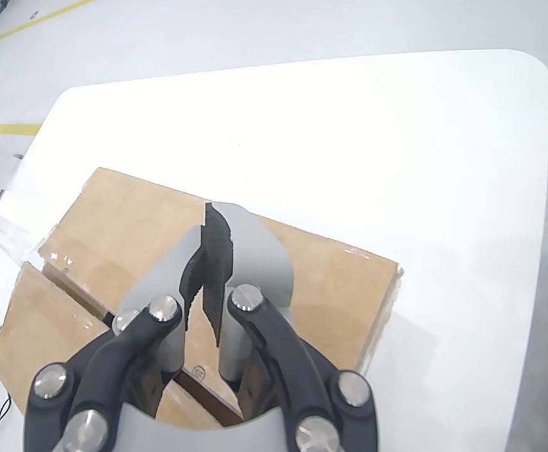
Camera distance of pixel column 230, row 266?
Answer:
approximately 0.089 metres
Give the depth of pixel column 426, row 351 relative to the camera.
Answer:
approximately 0.314 metres
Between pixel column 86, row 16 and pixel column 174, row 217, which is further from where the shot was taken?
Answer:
pixel column 86, row 16
